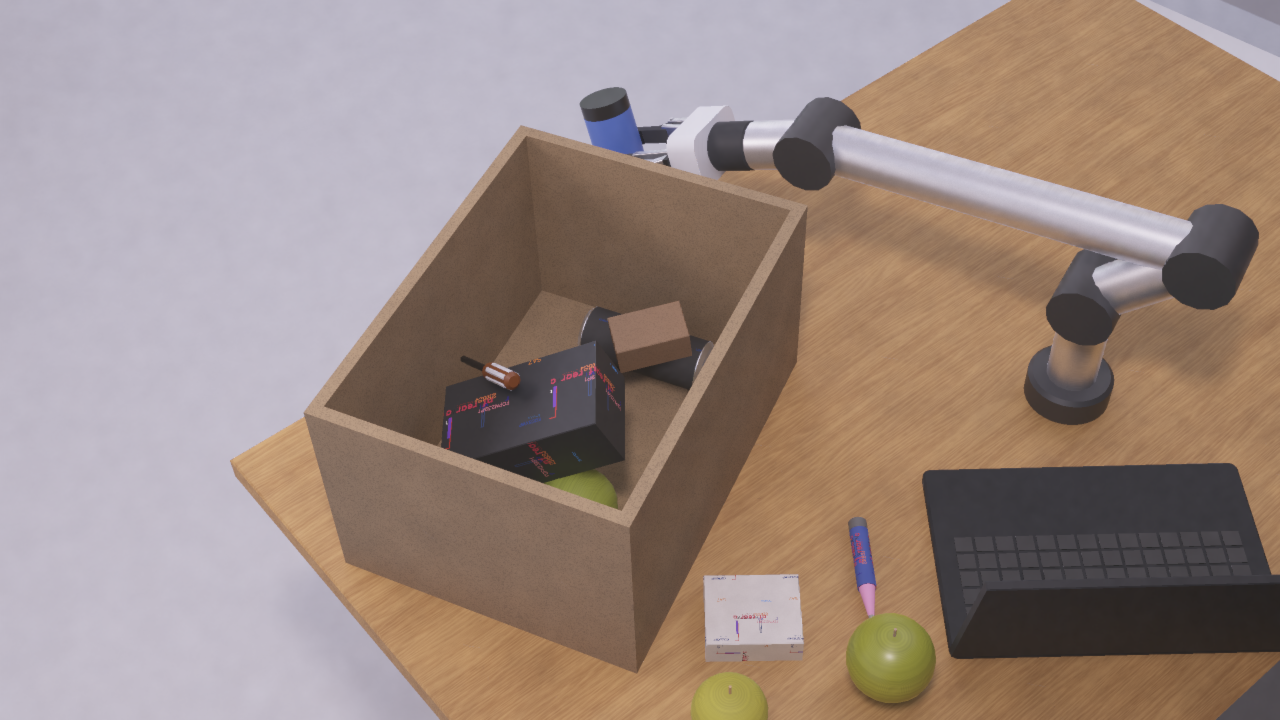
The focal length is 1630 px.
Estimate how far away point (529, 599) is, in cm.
142.4
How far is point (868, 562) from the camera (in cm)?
148.9
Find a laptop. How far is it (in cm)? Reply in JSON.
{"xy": [1095, 544], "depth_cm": 150.0}
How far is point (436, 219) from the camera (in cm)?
279.6
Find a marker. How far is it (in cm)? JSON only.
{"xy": [863, 562], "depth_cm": 148.8}
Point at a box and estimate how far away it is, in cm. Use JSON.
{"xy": [542, 416], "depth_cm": 144.8}
